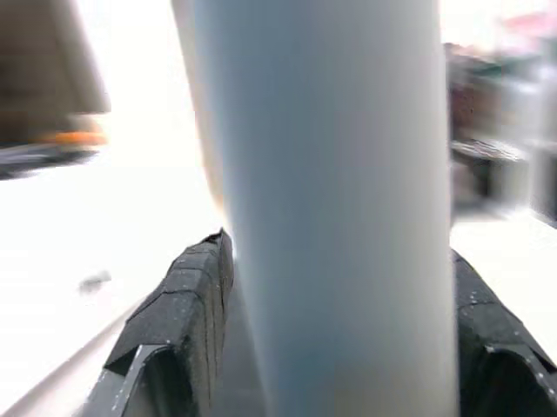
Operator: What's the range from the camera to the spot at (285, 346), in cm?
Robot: The distance between the lens and the spot at (285, 346) is 6.3 cm.
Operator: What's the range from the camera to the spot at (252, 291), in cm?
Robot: The distance between the lens and the spot at (252, 291) is 6.5 cm.
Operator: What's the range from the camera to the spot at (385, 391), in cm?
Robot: The distance between the lens and the spot at (385, 391) is 6.0 cm.
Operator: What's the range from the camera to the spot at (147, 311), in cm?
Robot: The distance between the lens and the spot at (147, 311) is 6.5 cm.
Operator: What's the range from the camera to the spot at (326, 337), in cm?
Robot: The distance between the lens and the spot at (326, 337) is 6.1 cm.
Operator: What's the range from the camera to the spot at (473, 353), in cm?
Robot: The distance between the lens and the spot at (473, 353) is 6.1 cm.
